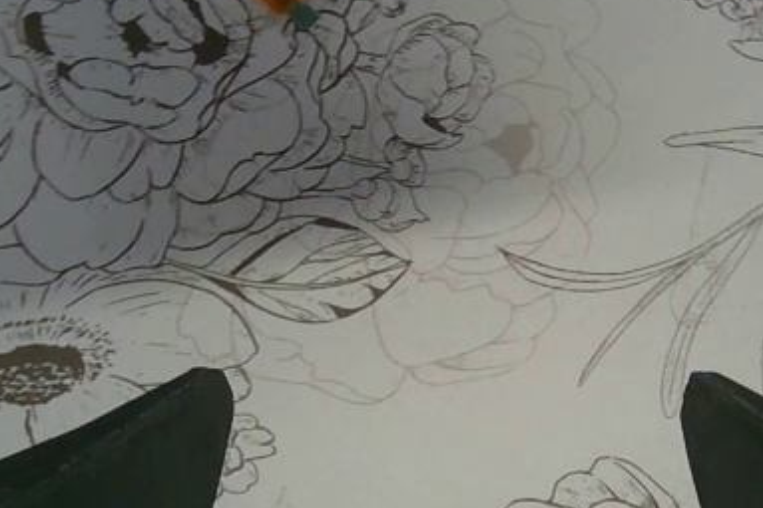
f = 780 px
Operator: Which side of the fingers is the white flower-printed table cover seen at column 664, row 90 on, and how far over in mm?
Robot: 61 mm right
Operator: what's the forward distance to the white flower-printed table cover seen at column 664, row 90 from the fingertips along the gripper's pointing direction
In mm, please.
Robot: 97 mm
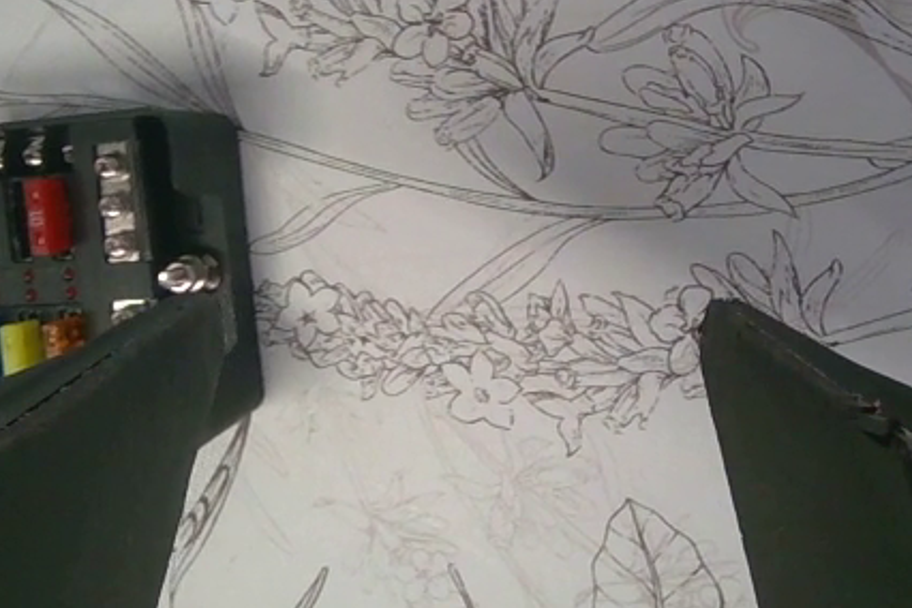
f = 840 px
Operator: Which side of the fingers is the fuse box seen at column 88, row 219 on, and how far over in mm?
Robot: 93 mm left
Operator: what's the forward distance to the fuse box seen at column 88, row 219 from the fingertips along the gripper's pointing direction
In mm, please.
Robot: 55 mm
